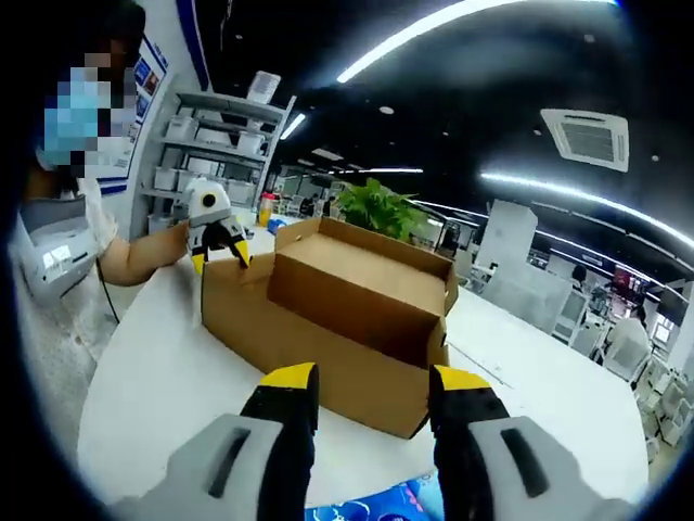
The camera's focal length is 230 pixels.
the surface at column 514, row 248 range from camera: 4.41 m
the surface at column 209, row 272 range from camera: 0.23 m
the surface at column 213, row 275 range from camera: 0.23 m
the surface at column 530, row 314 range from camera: 0.90 m
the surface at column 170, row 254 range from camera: 0.34 m
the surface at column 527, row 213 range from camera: 4.23 m
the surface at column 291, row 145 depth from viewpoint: 4.85 m
